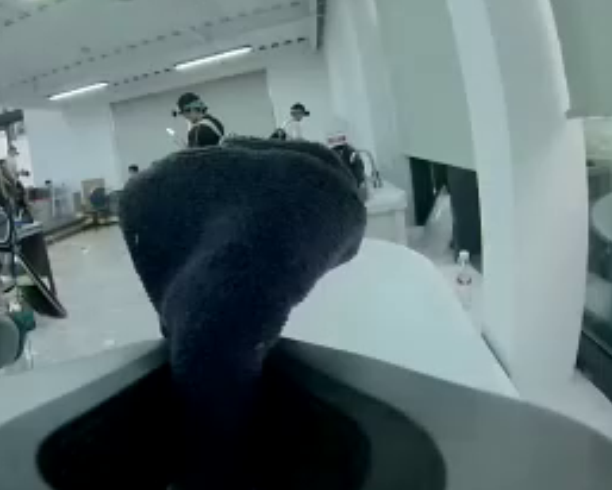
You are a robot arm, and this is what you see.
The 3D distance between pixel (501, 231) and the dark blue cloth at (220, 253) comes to 0.979 meters.
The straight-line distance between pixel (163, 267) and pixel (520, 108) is 0.893 meters.
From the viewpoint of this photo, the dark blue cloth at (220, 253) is 0.082 meters away.
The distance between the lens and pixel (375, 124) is 2.439 meters.
